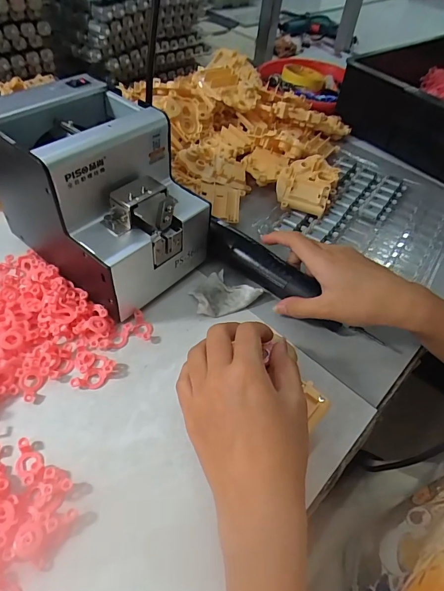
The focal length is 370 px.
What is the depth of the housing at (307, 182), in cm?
47.9
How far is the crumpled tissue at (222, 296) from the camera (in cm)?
38.6
